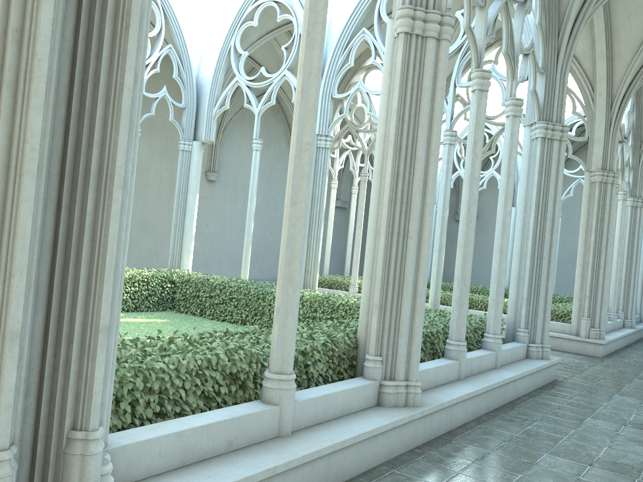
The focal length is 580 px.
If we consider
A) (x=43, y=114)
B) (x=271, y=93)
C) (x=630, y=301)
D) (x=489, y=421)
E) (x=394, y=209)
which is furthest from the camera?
(x=630, y=301)

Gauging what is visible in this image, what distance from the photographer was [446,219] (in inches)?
408

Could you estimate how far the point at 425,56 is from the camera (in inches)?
217

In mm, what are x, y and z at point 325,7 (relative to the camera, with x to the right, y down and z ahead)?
(27, -1725, 4320)

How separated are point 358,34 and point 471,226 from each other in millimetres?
6136

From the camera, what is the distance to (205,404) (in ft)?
14.2

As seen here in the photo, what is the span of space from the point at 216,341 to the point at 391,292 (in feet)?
5.56

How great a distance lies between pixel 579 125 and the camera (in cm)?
2296

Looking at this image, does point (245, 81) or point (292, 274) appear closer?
point (292, 274)

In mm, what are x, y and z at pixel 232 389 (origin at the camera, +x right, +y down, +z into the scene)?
(-666, 1108, 4351)

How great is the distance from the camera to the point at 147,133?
1829 centimetres

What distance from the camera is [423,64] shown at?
217 inches

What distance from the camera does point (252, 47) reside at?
14403 mm

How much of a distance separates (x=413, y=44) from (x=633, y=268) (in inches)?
554

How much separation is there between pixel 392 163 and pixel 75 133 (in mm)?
3282

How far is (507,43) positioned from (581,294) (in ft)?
24.0

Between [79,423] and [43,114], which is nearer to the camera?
[43,114]

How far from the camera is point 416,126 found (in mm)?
5488

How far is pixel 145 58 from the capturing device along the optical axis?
3.12 metres

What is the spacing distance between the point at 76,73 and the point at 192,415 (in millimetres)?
2209

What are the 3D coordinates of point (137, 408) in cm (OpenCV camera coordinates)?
(-117, 106, 369)

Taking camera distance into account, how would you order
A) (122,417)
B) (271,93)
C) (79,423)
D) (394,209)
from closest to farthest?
(79,423) → (122,417) → (394,209) → (271,93)

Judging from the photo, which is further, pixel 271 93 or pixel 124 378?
pixel 271 93
